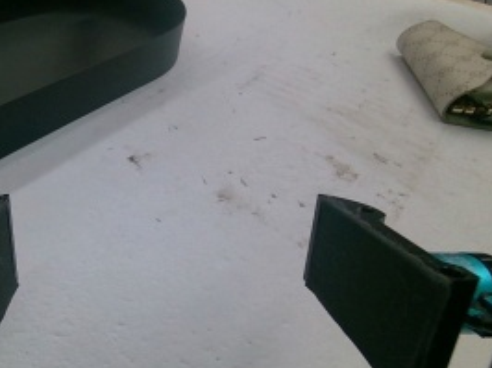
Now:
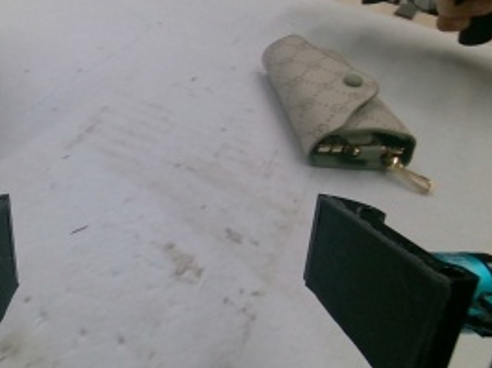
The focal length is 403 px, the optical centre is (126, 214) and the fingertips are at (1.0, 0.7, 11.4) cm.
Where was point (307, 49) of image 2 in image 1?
[445, 31]
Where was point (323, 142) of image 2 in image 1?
[458, 103]
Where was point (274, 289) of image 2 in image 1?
[417, 194]
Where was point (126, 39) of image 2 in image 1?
[273, 20]
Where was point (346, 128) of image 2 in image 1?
[483, 90]
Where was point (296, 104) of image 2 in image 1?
[434, 72]
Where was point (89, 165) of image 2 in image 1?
[259, 101]
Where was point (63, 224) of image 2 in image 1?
[247, 134]
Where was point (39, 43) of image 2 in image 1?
[202, 17]
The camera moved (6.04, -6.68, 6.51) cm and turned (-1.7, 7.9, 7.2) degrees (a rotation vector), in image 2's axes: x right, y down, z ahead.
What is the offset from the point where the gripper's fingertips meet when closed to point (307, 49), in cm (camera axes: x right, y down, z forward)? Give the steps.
In image 1: (445, 31)
Lens distortion: small
Without the rotation = (445, 31) rotated by (1.7, -7.9, -7.2) degrees = (344, 1)
Parallax in y = 1 - 49 = -48 px
Pixels from centre = 1 - 214 = -213 px
Depth = (focal length · move down - pixels from centre · move ahead) / parallax = (403 · (-6.68) - (-213) · 6.51) / (-48) = (-2692.04 - (-1386.63)) / (-48) = -1305.41 / (-48) = 27.2 cm
Right of the camera ≈ 12.4 cm
Down from the camera ≈ -11.3 cm
Offset = (right, down, depth) - fingertips = (12.4, -11.3, 27.2) - (1.0, 0.7, 11.4) = (11.4, -12.0, 15.8) cm
If I closed now, would that point be between the fingertips? no
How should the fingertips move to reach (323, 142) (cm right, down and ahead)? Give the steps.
In image 1: (458, 103)
Lens distortion: small
Without the rotation = (458, 103) rotated by (1.7, -7.9, -7.2) degrees = (361, 67)
Parallax in y = 67 - 142 = -75 px
Pixels from centre = 67 - 214 = -147 px
Depth = (focal length · move down - pixels from centre · move ahead) / parallax = (403 · (-6.68) - (-147) · 6.51) / (-75) = (-2692.04 - (-956.97)) / (-75) = -1735.07 / (-75) = 23.1 cm
Right of the camera = (x - centre x) · depth / focal length = (323 - 126) · 23.1 / 403 = 11.3 cm
Down from the camera = (y - centre y) · depth / focal length = (142 - 214) · 23.1 / 403 = -4.1 cm
Offset = (right, down, depth) - fingertips = (11.3, -4.1, 23.1) - (1.0, 0.7, 11.4) = (10.3, -4.8, 11.7) cm
If I closed now, would that point be between the fingertips? no
